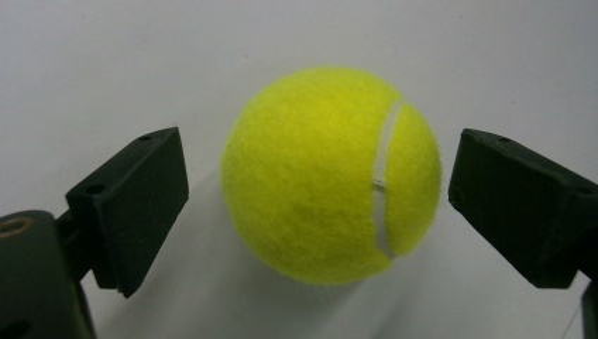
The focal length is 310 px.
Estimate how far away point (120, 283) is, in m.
0.07
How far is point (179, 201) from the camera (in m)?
0.09
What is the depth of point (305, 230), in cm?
7.0
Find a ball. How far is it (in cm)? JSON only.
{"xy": [332, 173], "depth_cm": 6.7}
